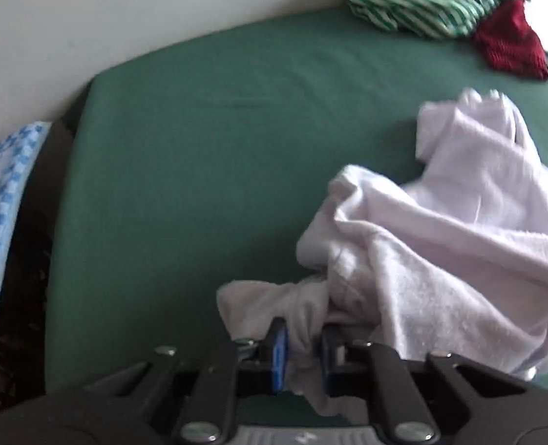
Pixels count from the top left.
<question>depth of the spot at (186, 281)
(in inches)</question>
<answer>10.6 in</answer>
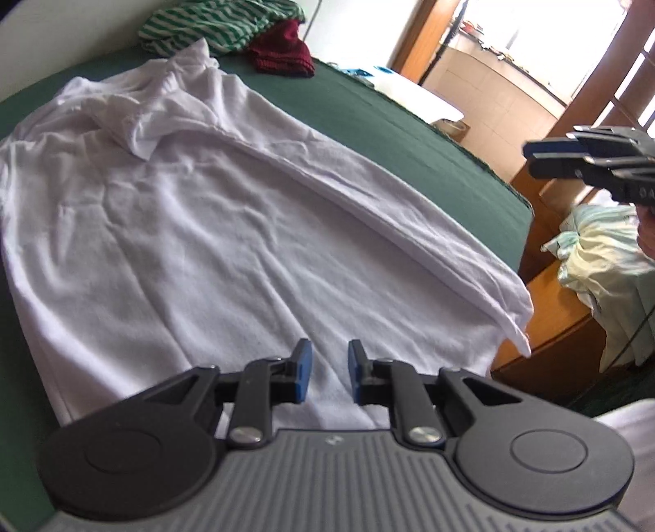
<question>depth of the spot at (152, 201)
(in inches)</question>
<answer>8.1 in</answer>
